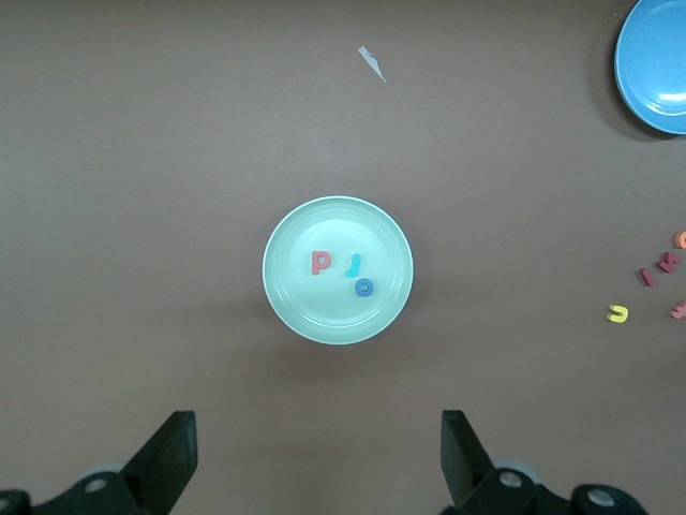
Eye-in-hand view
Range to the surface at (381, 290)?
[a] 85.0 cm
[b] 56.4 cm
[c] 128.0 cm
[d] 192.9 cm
b

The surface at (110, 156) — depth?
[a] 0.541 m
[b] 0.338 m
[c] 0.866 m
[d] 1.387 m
a

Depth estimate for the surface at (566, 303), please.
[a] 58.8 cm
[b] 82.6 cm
a

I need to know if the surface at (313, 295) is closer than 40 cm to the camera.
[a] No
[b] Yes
a

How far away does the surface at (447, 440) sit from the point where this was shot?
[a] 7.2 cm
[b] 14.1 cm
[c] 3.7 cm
b

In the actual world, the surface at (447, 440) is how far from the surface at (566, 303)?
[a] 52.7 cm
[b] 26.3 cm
a

